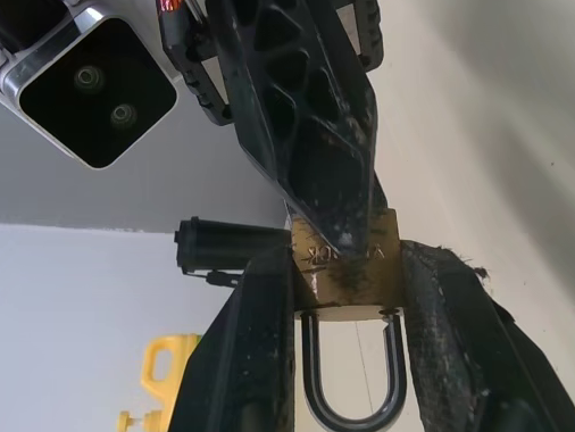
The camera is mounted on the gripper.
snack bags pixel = not visible
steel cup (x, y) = not in view
